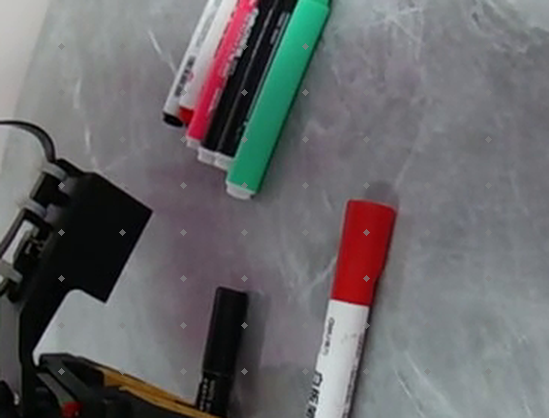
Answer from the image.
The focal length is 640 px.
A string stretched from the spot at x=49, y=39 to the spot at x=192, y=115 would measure 33 centimeters.
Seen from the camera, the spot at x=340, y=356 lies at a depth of 23 centimeters.
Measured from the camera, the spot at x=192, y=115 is 34 centimeters away.
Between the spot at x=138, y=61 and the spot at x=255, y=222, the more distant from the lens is the spot at x=138, y=61.
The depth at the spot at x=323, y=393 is 23 centimeters.
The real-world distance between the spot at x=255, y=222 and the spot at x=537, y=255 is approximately 14 centimeters.
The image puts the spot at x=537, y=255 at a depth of 19 centimeters.
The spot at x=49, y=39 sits 59 centimeters from the camera.
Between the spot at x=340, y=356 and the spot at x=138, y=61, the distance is 28 centimeters.
